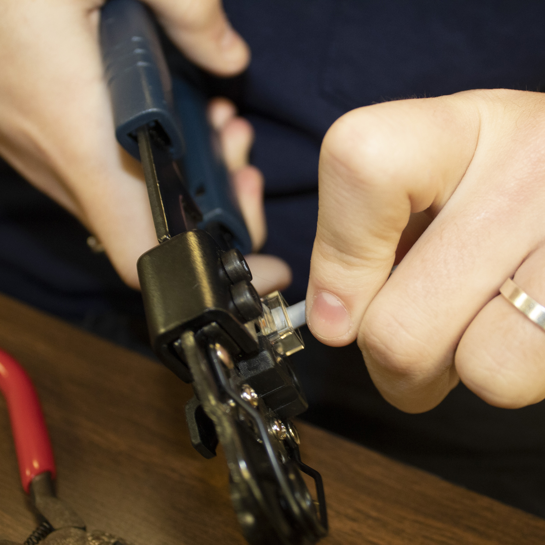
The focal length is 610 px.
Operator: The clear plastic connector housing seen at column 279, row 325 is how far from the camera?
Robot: It's 125 millimetres away.
